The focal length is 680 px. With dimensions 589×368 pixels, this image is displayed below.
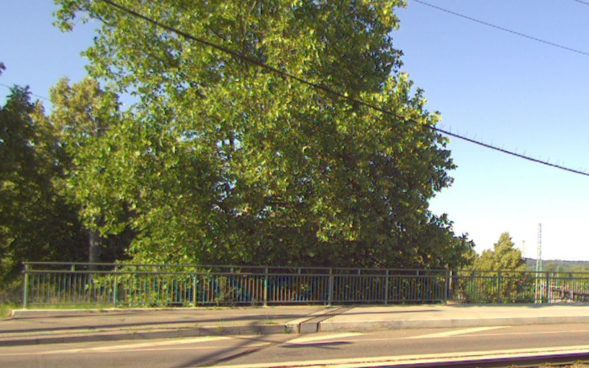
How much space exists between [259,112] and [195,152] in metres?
2.13

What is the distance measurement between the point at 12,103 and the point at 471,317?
885 inches

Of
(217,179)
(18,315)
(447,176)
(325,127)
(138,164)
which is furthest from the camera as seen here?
(447,176)

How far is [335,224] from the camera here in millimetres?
20731

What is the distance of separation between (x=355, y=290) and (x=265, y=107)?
8832 millimetres

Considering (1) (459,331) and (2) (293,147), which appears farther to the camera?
(2) (293,147)

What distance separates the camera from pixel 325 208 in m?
20.5

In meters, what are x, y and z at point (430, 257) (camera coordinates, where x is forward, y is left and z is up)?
(24.86, -5.08, -2.62)

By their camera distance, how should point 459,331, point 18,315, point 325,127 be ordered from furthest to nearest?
point 325,127
point 18,315
point 459,331

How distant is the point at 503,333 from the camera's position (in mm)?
14962

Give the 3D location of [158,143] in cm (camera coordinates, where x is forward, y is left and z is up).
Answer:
(1878, 359, 100)

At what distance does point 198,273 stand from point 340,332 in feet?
24.1

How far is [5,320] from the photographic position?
1547 cm

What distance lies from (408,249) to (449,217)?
1.80m

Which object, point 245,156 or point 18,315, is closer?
point 18,315

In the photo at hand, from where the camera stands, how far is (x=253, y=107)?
1978 cm

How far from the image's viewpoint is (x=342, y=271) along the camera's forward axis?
23.1 meters

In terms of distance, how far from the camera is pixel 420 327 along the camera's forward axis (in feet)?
54.3

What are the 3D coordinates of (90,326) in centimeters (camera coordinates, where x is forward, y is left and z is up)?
(1476, 435, -294)

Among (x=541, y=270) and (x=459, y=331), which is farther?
(x=541, y=270)

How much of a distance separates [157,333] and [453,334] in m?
6.50

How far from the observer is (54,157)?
3707cm

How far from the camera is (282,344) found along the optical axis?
41.6 ft
